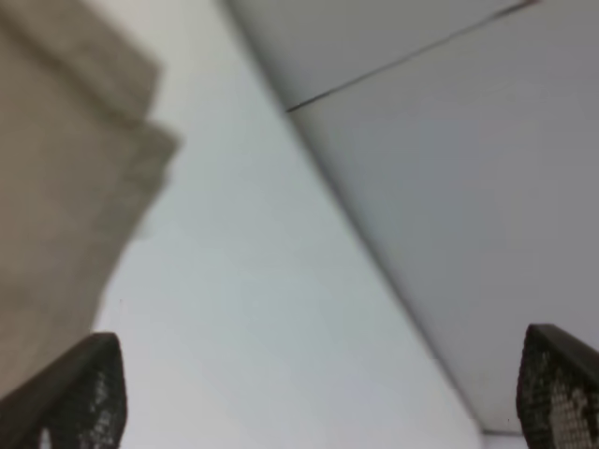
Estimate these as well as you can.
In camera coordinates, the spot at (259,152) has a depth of 42.6 cm.
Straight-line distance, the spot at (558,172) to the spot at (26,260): 32.4 cm.
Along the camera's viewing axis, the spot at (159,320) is 34.3 cm out.
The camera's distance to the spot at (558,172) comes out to 37.4 cm.
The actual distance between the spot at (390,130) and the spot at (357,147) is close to 3.9 cm.
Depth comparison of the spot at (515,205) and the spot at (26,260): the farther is the spot at (515,205).
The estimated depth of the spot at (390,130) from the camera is 42.7 cm.
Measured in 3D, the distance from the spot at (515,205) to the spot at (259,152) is 19.1 cm.
